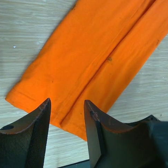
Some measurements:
Q1. What's the along-axis gap between the gripper tips and the shirt at (99, 56)?
1: 15 centimetres
2: 3 centimetres
3: 2 centimetres
4: 7 centimetres
A1. 1

Q2. can u tell if the shirt at (99, 56) is left or right of gripper
1: left
2: right
A2. 2

